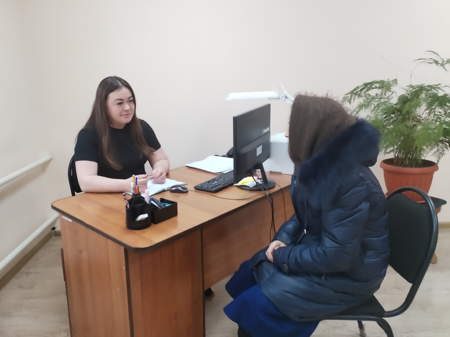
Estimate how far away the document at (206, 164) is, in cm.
234.9
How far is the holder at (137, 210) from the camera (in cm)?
146.3
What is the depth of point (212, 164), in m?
2.339
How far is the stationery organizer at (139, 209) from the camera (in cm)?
146.3
